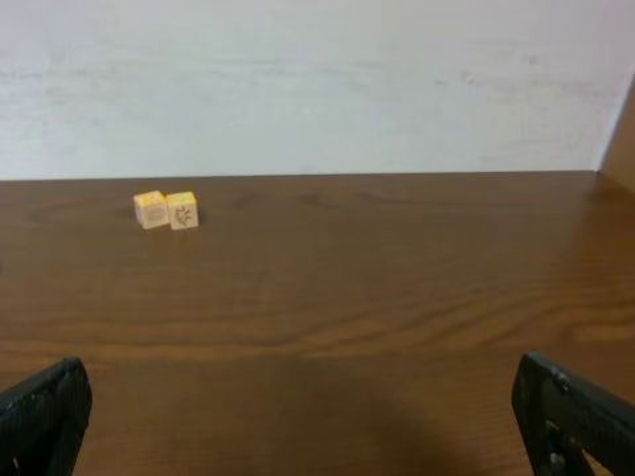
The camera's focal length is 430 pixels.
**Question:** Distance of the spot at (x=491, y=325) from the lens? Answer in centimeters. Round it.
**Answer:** Roughly 37 cm.

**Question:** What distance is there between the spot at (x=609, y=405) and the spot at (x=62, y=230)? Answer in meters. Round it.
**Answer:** I get 0.50 m.

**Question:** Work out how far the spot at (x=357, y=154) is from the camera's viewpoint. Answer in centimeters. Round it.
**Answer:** 61 cm, roughly.

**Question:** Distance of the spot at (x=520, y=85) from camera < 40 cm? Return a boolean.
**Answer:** false

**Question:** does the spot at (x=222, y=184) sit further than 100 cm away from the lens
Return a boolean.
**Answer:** false

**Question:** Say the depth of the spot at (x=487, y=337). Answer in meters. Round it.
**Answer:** 0.35 m.

